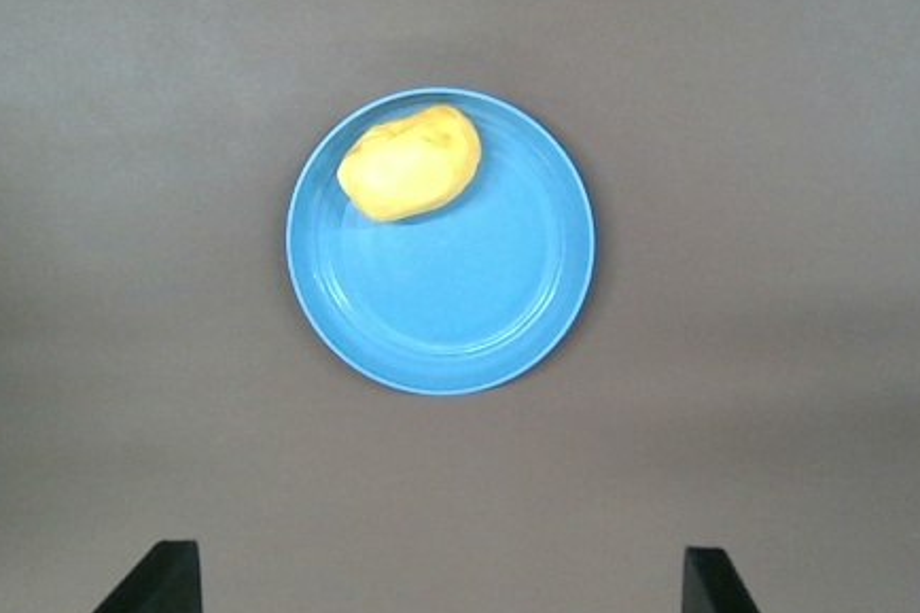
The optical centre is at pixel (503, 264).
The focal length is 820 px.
Question: Could you estimate how far the potato is from the gripper's fingertips in each direction? Please give signed x, y, z in millimeters, where the axes are x right, y down, z forward.
Answer: (-46, -120, 333)

